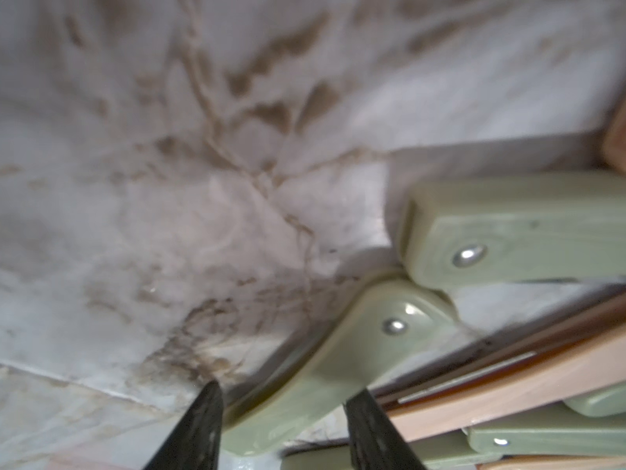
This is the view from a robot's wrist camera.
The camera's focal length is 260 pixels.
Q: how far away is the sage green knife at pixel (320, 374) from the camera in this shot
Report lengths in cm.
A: The distance from the camera to the sage green knife at pixel (320, 374) is 7.5cm.
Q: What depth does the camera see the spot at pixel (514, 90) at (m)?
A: From the viewpoint of this photo, the spot at pixel (514, 90) is 0.046m away.
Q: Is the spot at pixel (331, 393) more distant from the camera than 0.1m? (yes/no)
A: no
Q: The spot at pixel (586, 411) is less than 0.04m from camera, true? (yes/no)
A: no
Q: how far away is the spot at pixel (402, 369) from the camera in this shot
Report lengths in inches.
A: In camera coordinates, the spot at pixel (402, 369) has a depth of 3.5in.
